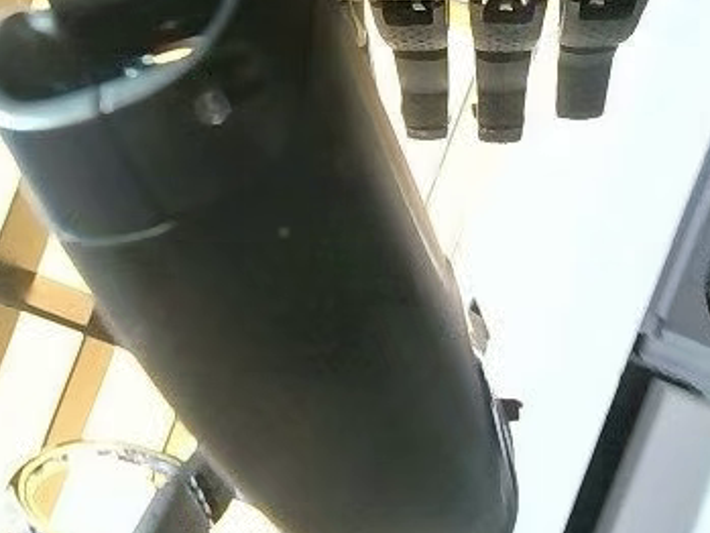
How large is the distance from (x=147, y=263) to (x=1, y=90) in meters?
0.018

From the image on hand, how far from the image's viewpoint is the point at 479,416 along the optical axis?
0.266 feet

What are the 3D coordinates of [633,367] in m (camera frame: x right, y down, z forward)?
(0.123, 0.045, 0.262)

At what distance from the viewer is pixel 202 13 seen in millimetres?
52

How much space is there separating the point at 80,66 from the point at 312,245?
2.4cm

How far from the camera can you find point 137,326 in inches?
2.53

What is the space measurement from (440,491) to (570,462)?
0.213m

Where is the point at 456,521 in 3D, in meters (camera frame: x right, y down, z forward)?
(0.014, 0.035, 0.087)

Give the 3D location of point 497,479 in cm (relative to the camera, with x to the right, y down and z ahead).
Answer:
(2.1, 3.1, 8.9)

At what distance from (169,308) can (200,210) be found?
1.2cm

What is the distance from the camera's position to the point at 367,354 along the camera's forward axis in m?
0.067

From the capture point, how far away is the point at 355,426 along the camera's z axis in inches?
2.84

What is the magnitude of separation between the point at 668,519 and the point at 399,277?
0.268 meters

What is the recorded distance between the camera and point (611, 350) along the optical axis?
26.8 centimetres

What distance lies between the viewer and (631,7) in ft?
0.340

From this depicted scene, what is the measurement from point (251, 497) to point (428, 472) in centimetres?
2.2

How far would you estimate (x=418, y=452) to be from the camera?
0.077 m

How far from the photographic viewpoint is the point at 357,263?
0.062 m
